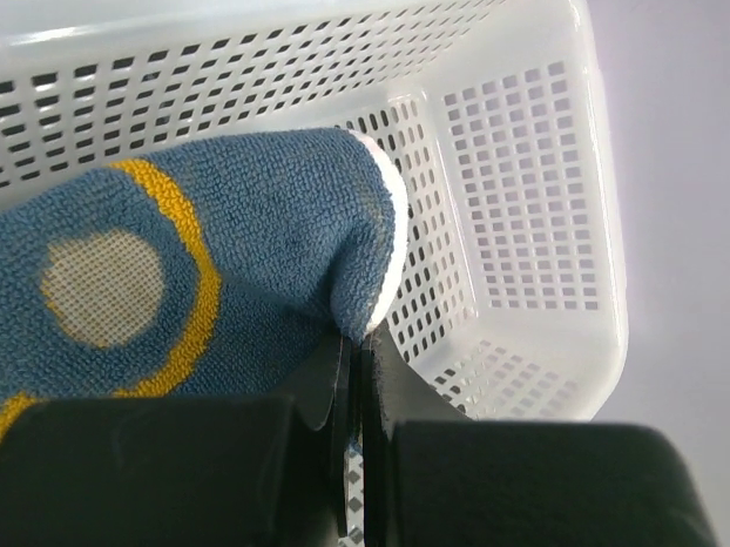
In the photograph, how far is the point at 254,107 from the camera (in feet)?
0.72

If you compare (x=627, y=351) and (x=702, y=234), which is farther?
(x=627, y=351)

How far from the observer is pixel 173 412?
34 millimetres

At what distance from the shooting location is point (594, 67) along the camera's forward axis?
0.25 m

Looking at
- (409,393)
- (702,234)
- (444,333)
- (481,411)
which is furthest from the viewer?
(444,333)

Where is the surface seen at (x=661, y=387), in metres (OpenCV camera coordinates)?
(0.206, 0.080, 0.316)

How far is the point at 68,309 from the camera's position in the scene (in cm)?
13.5

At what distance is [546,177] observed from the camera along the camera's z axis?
0.29m

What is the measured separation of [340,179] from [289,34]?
72 mm

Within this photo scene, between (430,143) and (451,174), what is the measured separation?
2.7cm

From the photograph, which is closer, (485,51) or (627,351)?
(485,51)

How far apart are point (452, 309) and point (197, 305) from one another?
23.9 centimetres

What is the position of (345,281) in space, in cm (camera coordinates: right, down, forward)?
(-0.5, 0.2, 12.1)

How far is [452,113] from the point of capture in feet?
1.01

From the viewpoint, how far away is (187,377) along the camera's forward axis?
5.70 inches

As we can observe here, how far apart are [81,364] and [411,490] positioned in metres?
0.14

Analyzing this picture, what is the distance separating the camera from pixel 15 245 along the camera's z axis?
128 mm

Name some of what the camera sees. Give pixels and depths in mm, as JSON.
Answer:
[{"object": "towel", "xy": [188, 264], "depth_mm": 140}]
